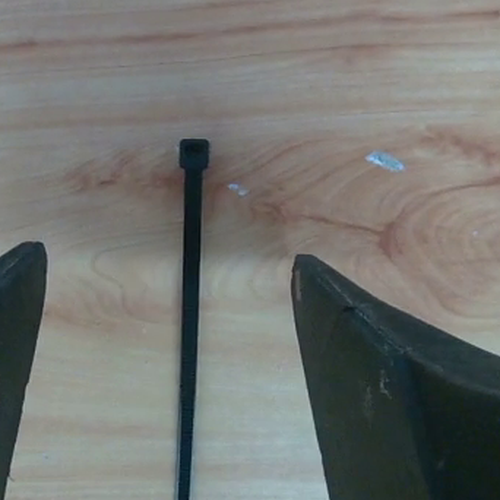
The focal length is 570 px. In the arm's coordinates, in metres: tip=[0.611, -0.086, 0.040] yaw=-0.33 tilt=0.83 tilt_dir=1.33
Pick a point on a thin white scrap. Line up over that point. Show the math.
Thin white scrap: pixel (379, 158)
Where the gripper would land: (170, 253)
Offset right in the picture ≈ 0.056 m
Offset up in the picture ≈ 0.028 m
Picture right, in the arm's axes = (cos(yaw), sin(yaw)) = (cos(-0.33), sin(-0.33)) = (0.946, -0.324)
Picture up, in the arm's axes = (-sin(yaw), cos(yaw)) = (0.324, 0.946)
Move = offset right × picture right + offset up × picture up = 0.056 × (0.946, -0.324) + 0.028 × (0.324, 0.946) = (0.062, 0.008) m
Goal = tip + move = (0.611, -0.086) + (0.062, 0.008) = (0.673, -0.078) m
Length of the move = √(0.062² + 0.008²) = 0.063 m
Lined up already (within 0.02 m)? 0.063 ≥ 0.02, so no
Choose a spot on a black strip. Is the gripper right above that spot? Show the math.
Black strip: pixel (193, 151)
Where the gripper would land: (170, 253)
Offset right in the picture ≈ 0.006 m
Offset up in the picture ≈ 0.029 m
Picture right, in the arm's axes = (cos(yaw), sin(yaw)) = (cos(-0.33), sin(-0.33)) = (0.946, -0.324)
Picture up, in the arm's axes = (-sin(yaw), cos(yaw)) = (0.324, 0.946)
Move = offset right × picture right + offset up × picture up = 0.006 × (0.946, -0.324) + 0.029 × (0.324, 0.946) = (0.015, 0.025) m
Goal = tip + move = (0.611, -0.086) + (0.015, 0.025) = (0.626, -0.061) m
Length of the move = √(0.015² + 0.025²) = 0.029 m
Lined up (within 0.02 m)? 0.029 ≥ 0.02, so no
